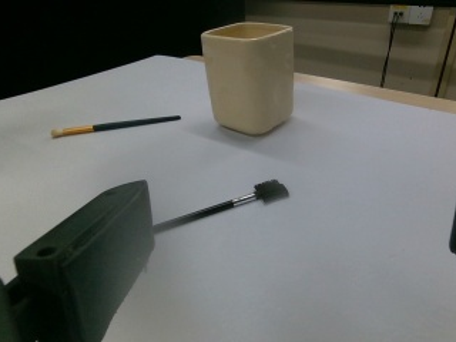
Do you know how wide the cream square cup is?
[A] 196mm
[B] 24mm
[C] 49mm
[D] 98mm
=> D
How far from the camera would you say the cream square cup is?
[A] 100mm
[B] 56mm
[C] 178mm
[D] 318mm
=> D
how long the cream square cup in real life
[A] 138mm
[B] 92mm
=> A
